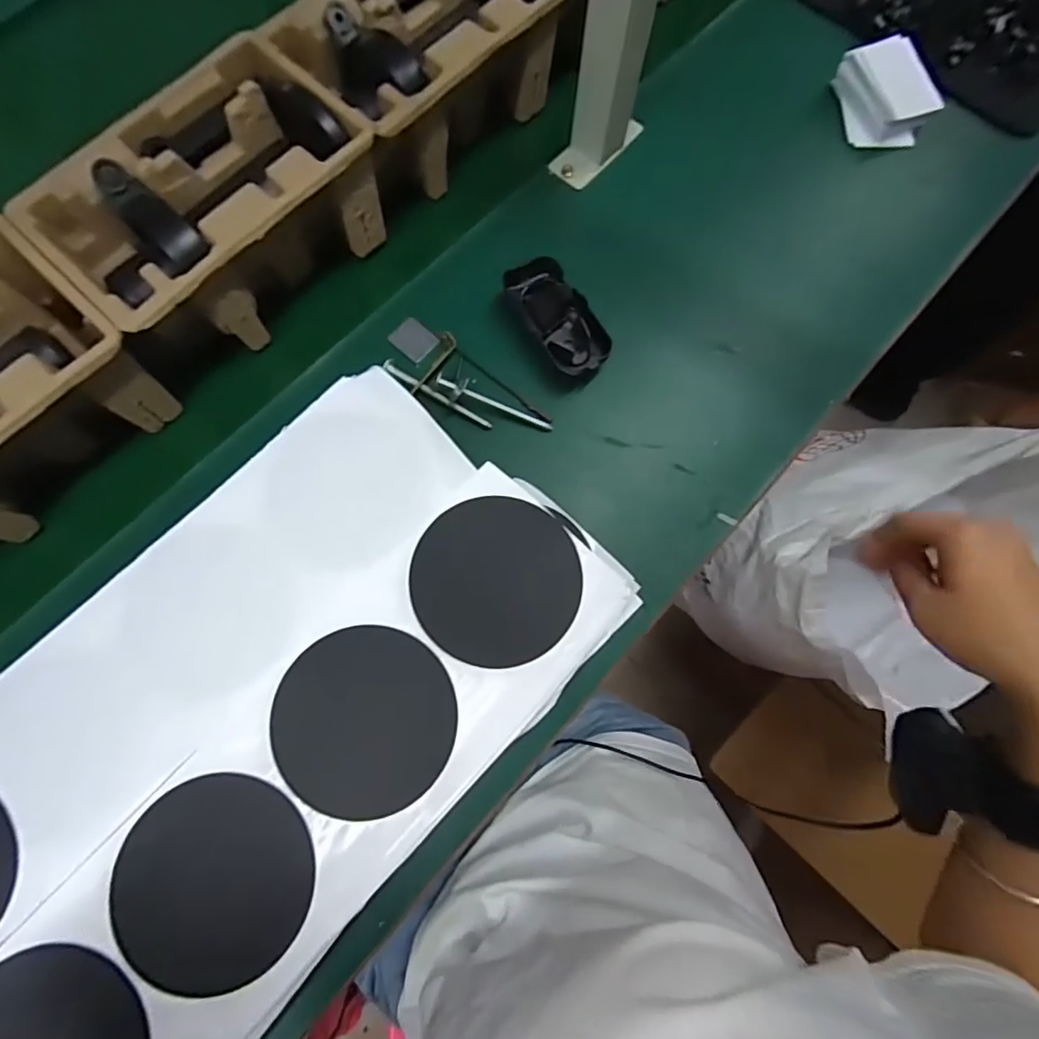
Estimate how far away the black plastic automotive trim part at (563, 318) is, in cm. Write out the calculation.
Opposite edges: (523, 264), (595, 373)
Physical size ~ 11.2 cm
Apparent size = sqrt((595 - 523)**2 + (373 - 264)**2) = 131 px
Focal length ~ 560 px
Distance from the camera = focal length * physical size / apparent size = 560 * 11.2 / 131 = 47.9 cm
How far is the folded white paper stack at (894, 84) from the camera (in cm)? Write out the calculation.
Opposite edges: (872, 43), (905, 148)
Physical size ~ 10.6 cm
Apparent size = sqrt((905 - 872)**2 + (148 - 43)**2) = 110 px
Distance from the camera = focal length * physical size / apparent size = 560 * 10.6 / 110 = 54.0 cm
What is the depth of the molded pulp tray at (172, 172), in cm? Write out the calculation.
Opposite edges: (112, 323), (350, 114)
Physical size ~ 24.9 cm
Apparent size = sqrt((350 - 112)**2 + (323 - 114)**2) = 317 px
Distance from the camera = focal length * physical size / apparent size = 560 * 24.9 / 317 = 44.0 cm
